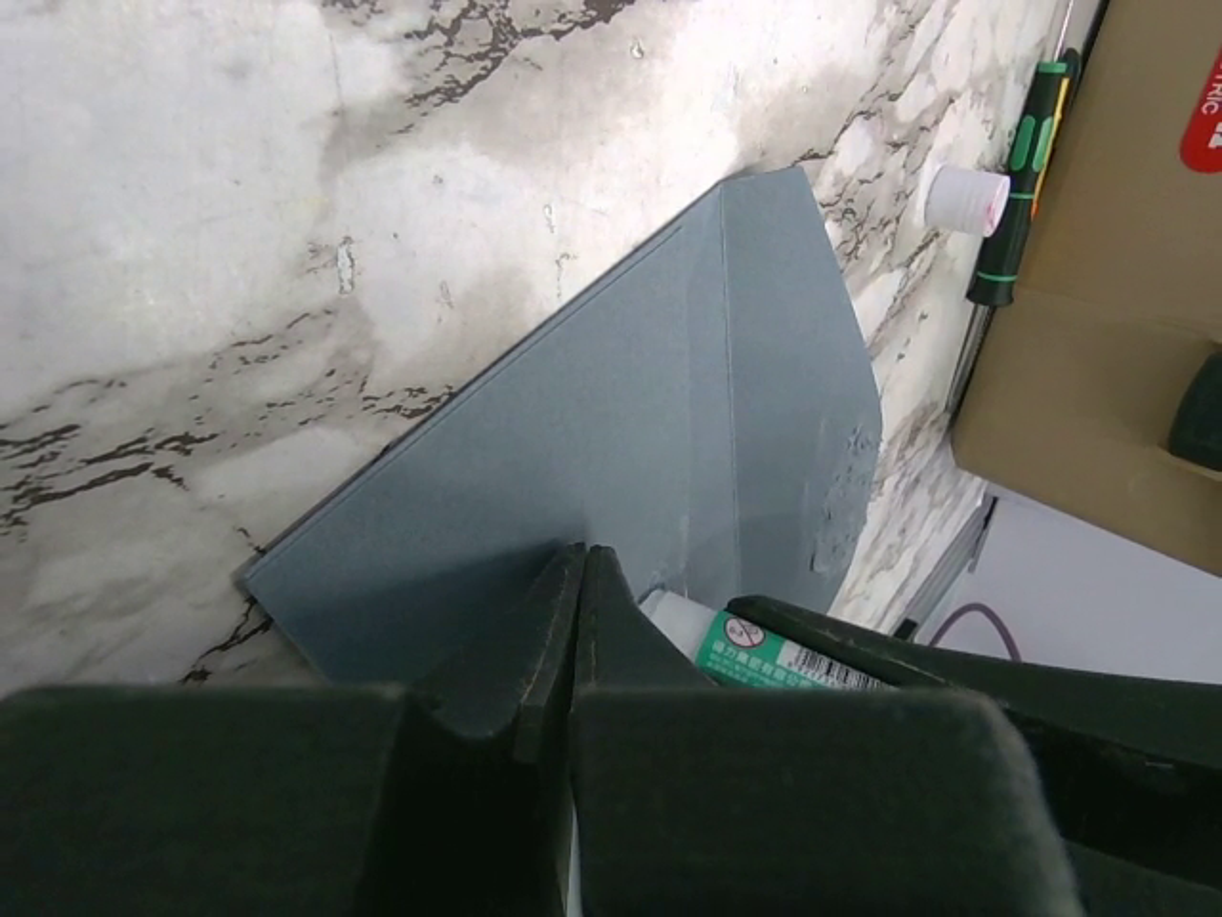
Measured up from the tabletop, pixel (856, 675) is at 52 mm.
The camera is 79 mm above the tabletop.
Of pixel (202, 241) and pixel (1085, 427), pixel (202, 241) is lower.
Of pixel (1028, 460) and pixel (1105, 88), pixel (1105, 88) is lower.
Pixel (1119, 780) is 107 mm above the tabletop.
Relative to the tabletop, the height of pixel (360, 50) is 0 mm.
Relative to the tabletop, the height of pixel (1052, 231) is 17 mm.
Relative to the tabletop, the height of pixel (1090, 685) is 95 mm.
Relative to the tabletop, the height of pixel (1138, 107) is 33 mm.
